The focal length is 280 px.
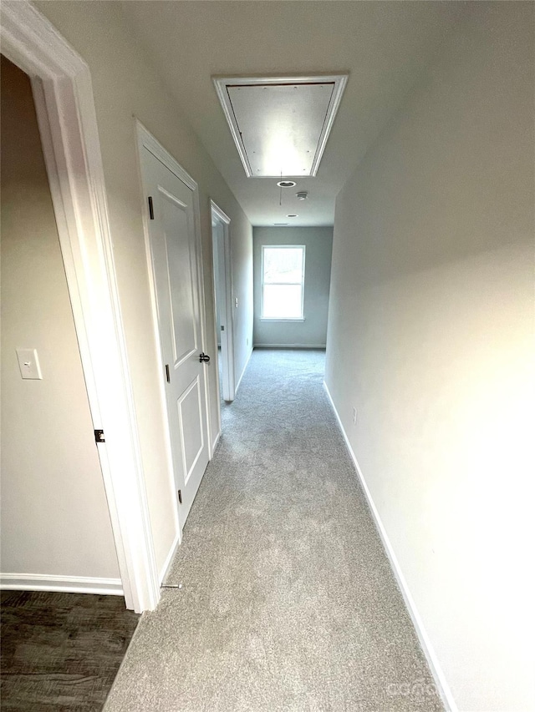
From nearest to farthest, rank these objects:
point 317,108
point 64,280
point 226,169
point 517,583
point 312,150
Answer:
point 517,583, point 64,280, point 317,108, point 312,150, point 226,169

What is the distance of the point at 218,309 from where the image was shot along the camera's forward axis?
4184 mm

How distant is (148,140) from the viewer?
1212mm

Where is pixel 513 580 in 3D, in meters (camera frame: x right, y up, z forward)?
(0.66, -0.60, 0.76)

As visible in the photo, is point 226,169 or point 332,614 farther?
point 226,169

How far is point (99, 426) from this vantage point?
1117mm

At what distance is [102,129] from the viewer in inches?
37.0

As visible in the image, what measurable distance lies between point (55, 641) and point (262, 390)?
9.63 ft

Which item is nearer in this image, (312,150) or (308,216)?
(312,150)

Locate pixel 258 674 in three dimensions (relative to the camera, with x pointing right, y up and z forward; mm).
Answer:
(-35, -1253, 1117)

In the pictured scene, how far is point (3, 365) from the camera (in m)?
1.10

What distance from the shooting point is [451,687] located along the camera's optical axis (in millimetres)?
1013

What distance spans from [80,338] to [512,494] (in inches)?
55.9

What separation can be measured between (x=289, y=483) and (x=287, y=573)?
692 millimetres

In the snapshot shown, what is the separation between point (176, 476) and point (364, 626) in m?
1.15

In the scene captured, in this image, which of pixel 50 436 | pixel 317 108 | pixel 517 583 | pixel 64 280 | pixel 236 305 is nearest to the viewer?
pixel 517 583

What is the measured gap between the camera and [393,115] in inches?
62.7

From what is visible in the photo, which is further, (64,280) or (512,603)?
(64,280)

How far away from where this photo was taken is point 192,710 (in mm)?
1021

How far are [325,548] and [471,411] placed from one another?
123 centimetres

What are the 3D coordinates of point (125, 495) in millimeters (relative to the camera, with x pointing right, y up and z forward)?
(-588, -579, 1178)

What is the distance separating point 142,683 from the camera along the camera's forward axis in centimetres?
109

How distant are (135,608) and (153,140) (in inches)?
84.0
